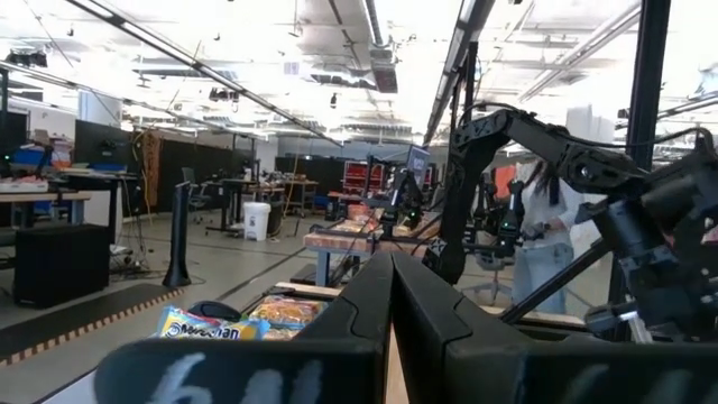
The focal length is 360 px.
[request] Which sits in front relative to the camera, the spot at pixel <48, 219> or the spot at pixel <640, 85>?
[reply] The spot at pixel <640, 85>.
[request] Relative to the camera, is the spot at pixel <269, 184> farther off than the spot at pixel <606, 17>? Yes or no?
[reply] Yes.
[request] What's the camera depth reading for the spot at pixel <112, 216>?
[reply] 3.83 metres.
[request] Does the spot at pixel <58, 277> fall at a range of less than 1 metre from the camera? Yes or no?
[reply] No.
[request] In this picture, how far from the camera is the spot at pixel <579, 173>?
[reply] 0.47 metres.
